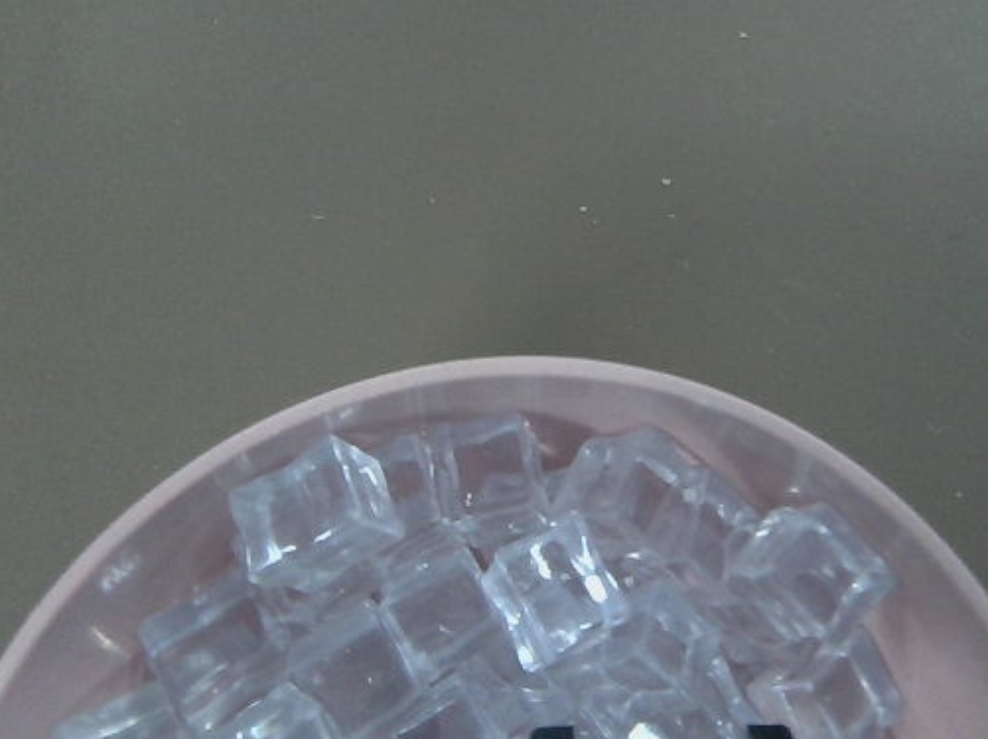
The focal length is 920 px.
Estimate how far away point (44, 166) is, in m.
0.261
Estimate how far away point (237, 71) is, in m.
0.266
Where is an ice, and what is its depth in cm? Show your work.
Pixel: (316, 515)
Edge pixels: (247, 556), (383, 478)
Span in pixels = sqrt((383 - 247)^2 + (556 - 478)^2) = 157 px
Actual span: about 2.8 cm
Depth = focal length * actual span / span in pixels = 920 * 2.8 / 157 = 16.4 cm
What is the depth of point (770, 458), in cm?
17.1
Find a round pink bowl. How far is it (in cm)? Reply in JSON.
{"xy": [965, 676], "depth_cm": 17.0}
